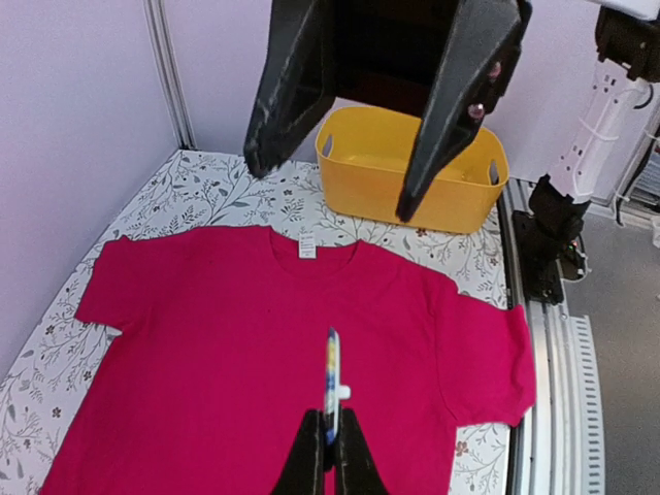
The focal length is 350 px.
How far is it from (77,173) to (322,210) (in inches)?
17.61

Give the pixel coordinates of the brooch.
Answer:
[332, 382]

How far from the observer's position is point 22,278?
41.5cm

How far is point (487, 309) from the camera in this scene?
18.00 inches

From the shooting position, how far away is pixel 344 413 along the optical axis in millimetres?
87

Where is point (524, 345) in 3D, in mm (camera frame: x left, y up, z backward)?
(-261, -136, -401)

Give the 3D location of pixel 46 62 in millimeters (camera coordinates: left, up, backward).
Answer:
(439, 283, -379)

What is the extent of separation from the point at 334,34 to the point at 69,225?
60.0 centimetres

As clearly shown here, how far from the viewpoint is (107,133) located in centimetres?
55.8

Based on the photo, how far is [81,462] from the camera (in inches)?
11.87

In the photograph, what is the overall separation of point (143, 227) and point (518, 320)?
0.631 meters

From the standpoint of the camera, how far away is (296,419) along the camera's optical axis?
36.3 centimetres

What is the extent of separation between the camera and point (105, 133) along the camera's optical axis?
1.814 feet

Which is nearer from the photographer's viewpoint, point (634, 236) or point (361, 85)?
point (361, 85)

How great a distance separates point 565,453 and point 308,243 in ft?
1.538

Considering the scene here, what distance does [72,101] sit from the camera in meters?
0.456

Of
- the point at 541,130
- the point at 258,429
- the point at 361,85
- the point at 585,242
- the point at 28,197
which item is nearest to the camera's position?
the point at 361,85

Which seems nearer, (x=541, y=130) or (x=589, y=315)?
(x=589, y=315)
